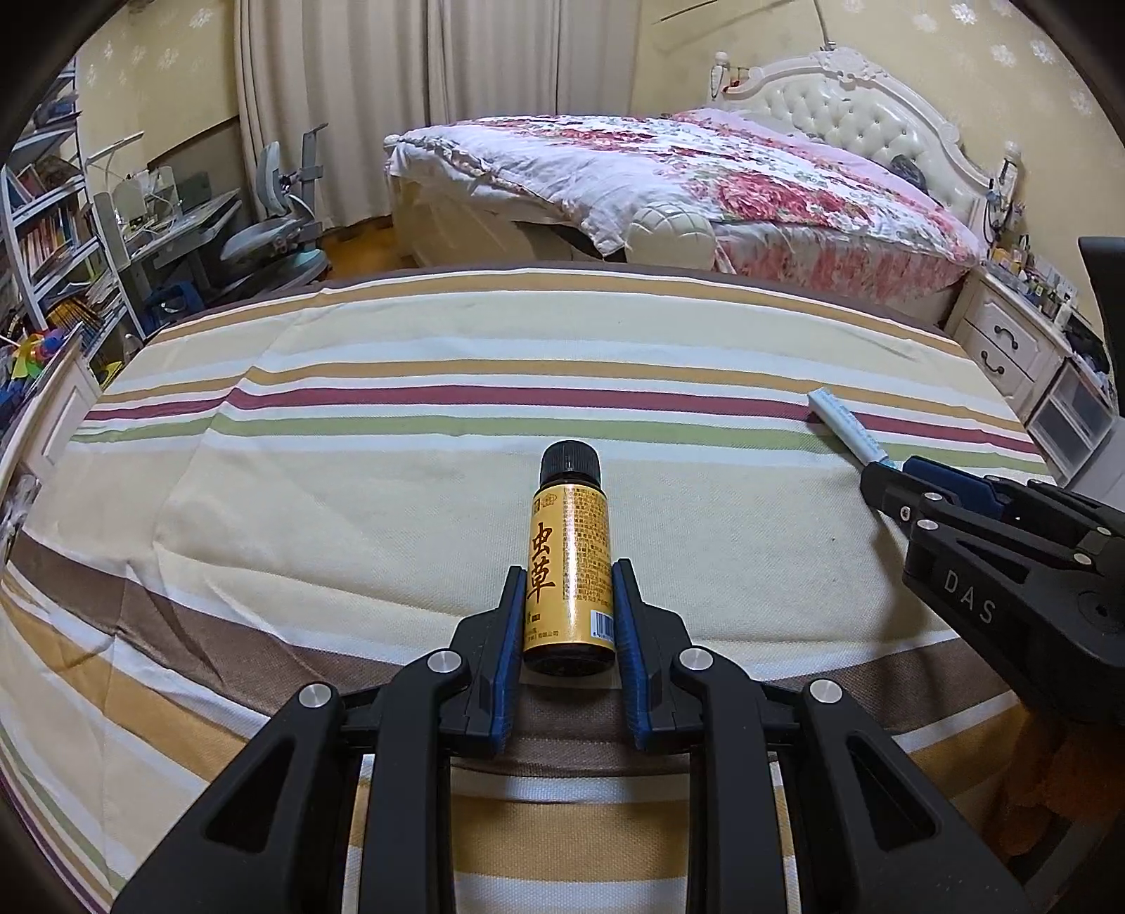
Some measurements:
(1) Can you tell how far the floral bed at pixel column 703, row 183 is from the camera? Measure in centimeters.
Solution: 43.4 cm
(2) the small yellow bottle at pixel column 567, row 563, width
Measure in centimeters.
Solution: 2.2 cm
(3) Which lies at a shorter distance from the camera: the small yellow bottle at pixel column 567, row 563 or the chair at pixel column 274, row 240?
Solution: the small yellow bottle
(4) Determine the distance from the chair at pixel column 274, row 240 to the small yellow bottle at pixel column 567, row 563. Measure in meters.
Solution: 2.035 m
